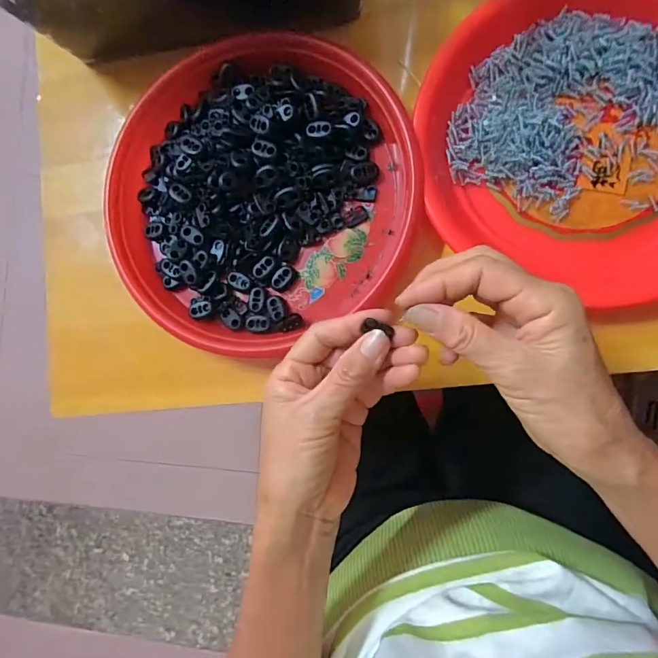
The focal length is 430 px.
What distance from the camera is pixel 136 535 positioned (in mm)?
876

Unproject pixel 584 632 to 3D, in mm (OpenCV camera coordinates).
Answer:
(142, 168, 240)

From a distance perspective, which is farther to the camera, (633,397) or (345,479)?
(633,397)

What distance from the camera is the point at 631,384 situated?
70.7 cm

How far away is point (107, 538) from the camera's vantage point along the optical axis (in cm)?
90.4

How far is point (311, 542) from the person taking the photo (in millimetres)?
253

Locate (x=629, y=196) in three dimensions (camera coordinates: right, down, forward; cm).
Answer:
(21.0, -9.2, 30.4)

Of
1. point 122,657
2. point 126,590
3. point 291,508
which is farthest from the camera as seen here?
point 122,657

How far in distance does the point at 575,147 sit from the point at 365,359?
222 millimetres

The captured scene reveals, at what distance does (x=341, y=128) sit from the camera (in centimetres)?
33.4

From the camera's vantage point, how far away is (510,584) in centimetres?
29.0

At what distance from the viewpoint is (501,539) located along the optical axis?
0.325 meters

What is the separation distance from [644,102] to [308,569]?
38.0 centimetres

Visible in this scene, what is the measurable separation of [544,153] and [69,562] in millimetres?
1105

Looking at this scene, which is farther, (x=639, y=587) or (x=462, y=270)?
(x=639, y=587)

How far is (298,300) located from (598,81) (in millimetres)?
265

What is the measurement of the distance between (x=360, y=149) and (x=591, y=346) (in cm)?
21.7

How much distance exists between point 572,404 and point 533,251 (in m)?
0.146

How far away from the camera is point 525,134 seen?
30.5 cm

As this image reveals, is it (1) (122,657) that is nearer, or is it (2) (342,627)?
(2) (342,627)

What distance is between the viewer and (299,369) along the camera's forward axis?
0.264 meters

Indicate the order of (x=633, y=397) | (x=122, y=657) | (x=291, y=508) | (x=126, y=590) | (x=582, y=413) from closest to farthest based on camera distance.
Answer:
(x=582, y=413), (x=291, y=508), (x=633, y=397), (x=126, y=590), (x=122, y=657)

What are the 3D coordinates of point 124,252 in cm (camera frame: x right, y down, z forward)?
(-16.2, -6.1, 34.5)
